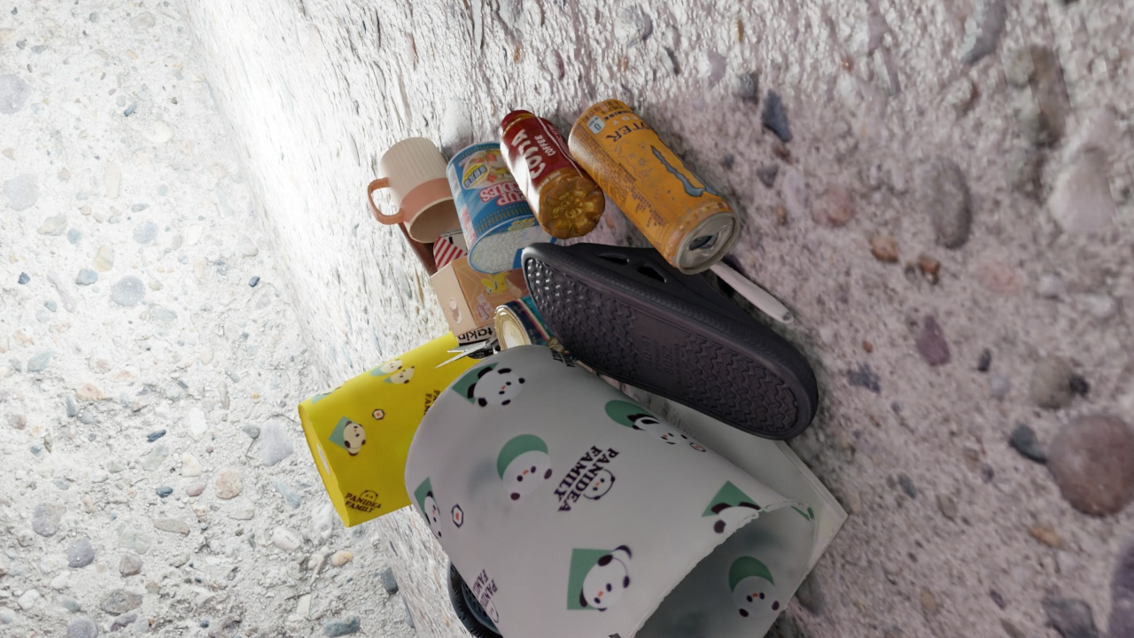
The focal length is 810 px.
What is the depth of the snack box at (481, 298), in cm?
91.0
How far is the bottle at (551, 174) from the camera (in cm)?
71.0
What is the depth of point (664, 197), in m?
0.573
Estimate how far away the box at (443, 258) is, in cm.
100.6
